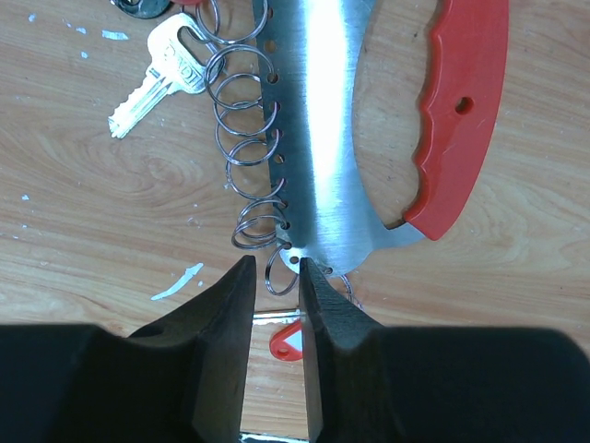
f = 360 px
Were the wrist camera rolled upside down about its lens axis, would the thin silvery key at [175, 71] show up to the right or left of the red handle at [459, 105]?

right

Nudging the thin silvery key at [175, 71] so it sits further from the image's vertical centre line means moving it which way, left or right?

left

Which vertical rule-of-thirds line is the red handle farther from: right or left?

left

